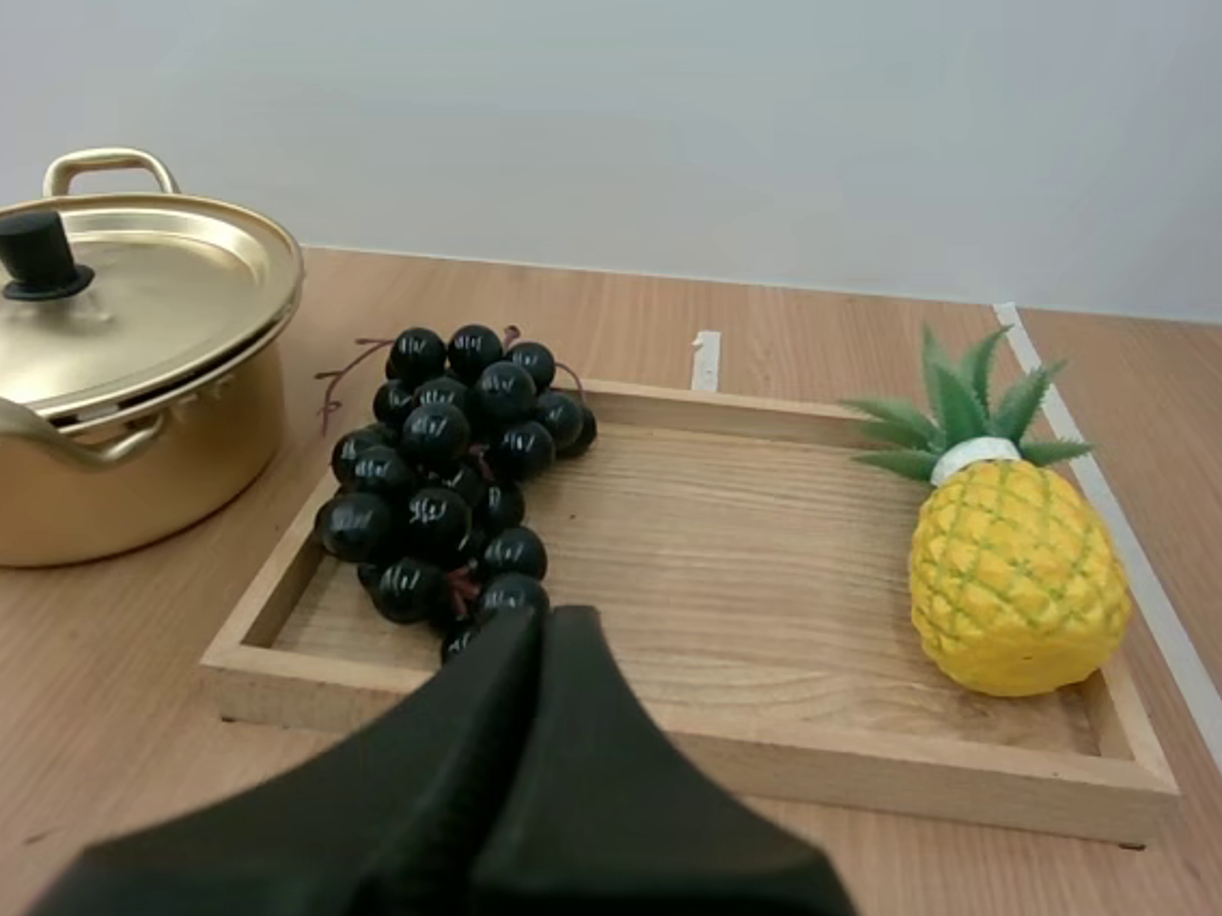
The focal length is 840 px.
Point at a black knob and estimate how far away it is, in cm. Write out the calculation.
Location: (29, 240)
Edge pixels: (26, 214), (54, 298)
Size in the image = sqrt((54 - 26)^2 + (298 - 214)^2) = 89 px
Actual size: about 2.9 cm
Distance from the camera = focal length * actual size / size in the image = 840 * 2.9 / 89 = 27.4 cm
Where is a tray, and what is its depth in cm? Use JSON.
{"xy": [738, 552], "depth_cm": 29.6}
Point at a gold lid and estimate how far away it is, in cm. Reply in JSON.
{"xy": [197, 276], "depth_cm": 31.4}
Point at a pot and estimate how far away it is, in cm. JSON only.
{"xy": [115, 406], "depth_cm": 24.7}
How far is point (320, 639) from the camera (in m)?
0.258
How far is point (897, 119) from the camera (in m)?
0.421
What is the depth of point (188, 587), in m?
0.283
